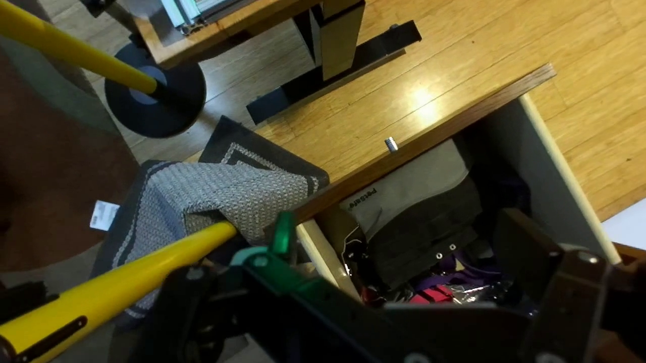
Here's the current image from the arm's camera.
[INFO] true distance the grey rug at (217, 196) to the wooden bench at (226, 30) (centimetres): 69
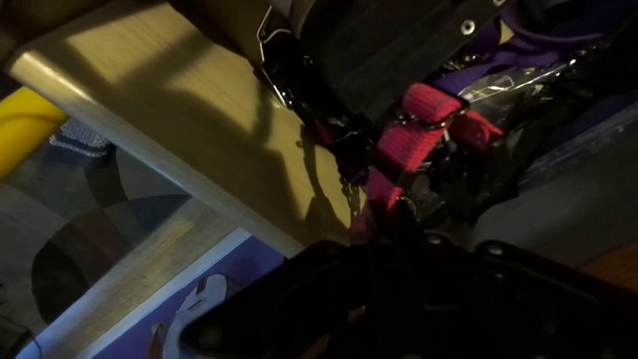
[INFO] true distance point (34, 292) to point (182, 175) (centimetres): 193
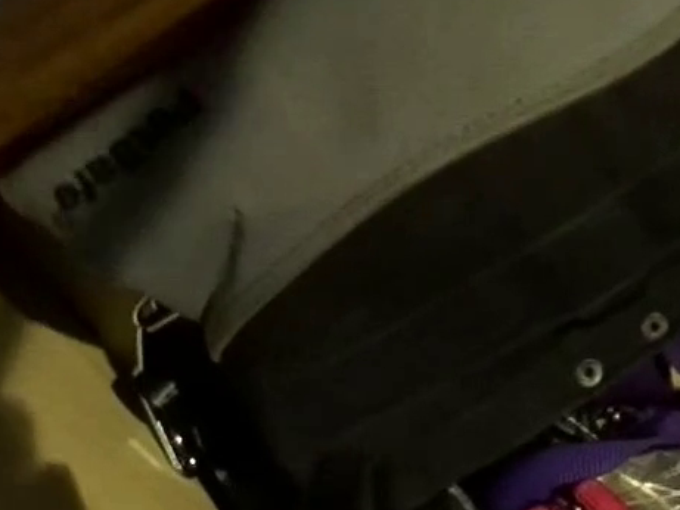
[INFO] true distance the grey-beige pouch at (452, 75) to point (422, 291) (centimetres): 6
